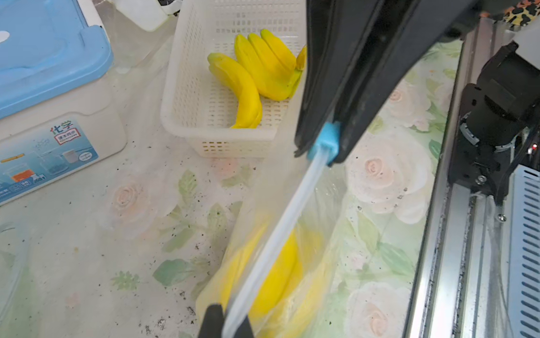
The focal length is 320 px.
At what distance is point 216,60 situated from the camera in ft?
1.73

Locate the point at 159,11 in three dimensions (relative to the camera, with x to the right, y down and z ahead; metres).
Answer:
(-0.220, -0.290, 0.589)

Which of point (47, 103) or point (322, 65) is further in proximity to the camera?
point (47, 103)

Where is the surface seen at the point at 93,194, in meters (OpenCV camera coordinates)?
(-0.264, 0.035, 0.453)

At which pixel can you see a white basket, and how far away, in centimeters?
(250,1), 60.2 centimeters

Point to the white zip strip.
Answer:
(280, 232)

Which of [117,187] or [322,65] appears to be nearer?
[322,65]

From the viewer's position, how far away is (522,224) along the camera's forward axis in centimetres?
47.2

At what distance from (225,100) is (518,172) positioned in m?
0.45

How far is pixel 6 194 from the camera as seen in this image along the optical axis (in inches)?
16.33

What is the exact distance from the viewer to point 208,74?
58.3 cm

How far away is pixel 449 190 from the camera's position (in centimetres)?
49.9

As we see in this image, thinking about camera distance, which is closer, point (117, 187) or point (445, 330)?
point (445, 330)

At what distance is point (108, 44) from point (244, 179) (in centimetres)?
25.2

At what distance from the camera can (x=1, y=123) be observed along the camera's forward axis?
0.33 m

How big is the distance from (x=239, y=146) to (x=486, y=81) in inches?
13.18

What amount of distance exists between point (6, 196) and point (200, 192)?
0.28m

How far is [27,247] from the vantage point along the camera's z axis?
0.41m

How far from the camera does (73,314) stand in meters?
0.37
